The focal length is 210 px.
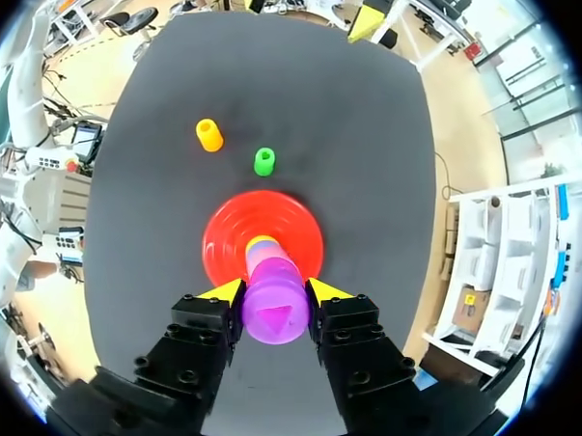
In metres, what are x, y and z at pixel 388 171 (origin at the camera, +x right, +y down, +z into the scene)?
(0.177, -0.083, 0.334)

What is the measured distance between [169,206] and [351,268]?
0.998 ft

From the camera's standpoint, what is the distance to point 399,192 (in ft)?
1.106

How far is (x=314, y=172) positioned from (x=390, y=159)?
155 millimetres

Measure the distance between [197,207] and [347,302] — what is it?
0.847 ft

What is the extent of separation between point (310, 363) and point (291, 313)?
1.018ft

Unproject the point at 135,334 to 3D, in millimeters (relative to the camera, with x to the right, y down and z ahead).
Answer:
(-284, 224, 250)

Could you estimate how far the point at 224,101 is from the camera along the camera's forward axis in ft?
0.938

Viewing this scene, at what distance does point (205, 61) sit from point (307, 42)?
0.715 ft

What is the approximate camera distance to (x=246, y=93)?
0.959 feet

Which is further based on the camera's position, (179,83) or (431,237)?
(431,237)

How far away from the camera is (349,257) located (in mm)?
318

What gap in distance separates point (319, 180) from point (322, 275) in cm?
14.8

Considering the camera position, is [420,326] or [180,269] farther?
[420,326]

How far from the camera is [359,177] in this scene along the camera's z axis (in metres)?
0.323

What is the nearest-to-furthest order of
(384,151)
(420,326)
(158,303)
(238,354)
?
(158,303) < (238,354) < (384,151) < (420,326)

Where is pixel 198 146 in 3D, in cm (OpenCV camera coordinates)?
(-14.3, -11.1, 27.9)

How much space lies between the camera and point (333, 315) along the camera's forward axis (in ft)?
0.251

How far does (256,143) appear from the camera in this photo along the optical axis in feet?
0.967

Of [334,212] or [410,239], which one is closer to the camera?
[334,212]

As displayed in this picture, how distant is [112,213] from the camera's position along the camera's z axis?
250 mm

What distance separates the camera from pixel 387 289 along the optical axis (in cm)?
33.1

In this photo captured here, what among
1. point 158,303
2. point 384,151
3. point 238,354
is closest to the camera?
point 158,303
